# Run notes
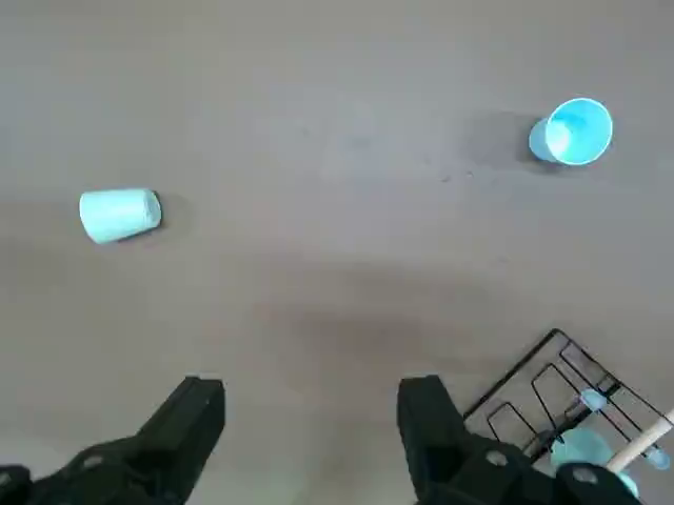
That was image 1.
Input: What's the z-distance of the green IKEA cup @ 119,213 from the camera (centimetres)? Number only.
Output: 55.1
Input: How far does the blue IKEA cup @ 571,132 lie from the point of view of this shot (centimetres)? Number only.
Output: 53.1
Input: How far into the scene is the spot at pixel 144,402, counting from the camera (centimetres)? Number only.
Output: 66.1
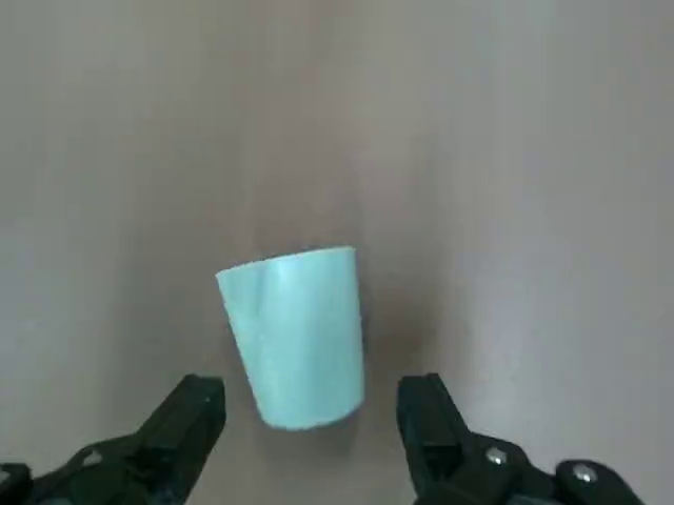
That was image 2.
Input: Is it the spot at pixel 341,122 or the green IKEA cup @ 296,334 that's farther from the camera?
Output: spot at pixel 341,122
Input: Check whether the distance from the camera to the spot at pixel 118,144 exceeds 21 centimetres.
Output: Yes.
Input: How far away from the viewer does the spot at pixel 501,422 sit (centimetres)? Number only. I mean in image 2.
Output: 22.6
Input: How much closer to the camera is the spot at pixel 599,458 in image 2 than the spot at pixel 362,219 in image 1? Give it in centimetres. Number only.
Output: 37.5
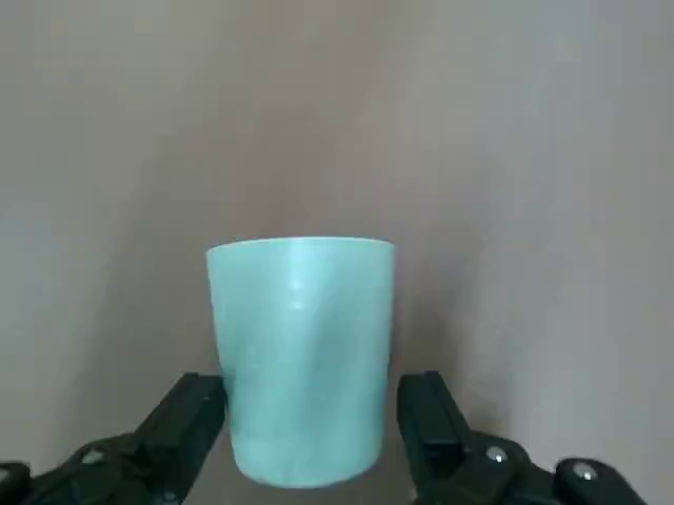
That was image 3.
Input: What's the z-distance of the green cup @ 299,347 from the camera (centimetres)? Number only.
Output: 13.3
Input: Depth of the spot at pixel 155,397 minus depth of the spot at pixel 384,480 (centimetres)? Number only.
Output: 2.8
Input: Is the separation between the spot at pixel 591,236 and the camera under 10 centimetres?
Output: No.
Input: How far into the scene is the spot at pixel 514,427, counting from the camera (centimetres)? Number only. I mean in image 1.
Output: 62.4
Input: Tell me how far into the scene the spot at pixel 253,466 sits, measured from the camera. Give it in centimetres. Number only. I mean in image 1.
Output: 66.8
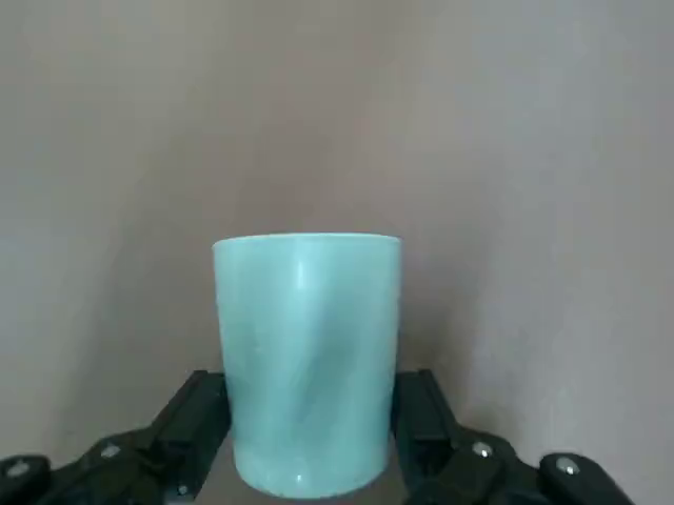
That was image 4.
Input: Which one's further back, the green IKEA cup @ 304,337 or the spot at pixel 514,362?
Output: spot at pixel 514,362
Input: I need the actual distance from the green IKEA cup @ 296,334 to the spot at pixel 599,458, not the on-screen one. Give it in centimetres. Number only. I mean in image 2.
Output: 17.5
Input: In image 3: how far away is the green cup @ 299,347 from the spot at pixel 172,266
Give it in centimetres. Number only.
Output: 11.8
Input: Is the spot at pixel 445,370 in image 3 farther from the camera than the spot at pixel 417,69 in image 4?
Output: No.
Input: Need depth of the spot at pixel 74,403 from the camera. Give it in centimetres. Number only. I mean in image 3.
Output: 21.2
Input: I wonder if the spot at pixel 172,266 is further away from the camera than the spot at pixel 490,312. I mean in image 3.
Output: Yes.
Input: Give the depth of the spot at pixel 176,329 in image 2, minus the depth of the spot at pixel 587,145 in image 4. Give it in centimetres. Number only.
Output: 8.4
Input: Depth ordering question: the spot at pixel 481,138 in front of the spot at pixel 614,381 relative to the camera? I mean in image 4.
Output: No.
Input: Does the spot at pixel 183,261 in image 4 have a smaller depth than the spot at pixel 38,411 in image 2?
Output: Yes.
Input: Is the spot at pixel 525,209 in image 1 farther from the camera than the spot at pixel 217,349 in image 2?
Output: Yes.
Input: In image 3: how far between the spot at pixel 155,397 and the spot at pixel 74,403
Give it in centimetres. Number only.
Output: 4.7
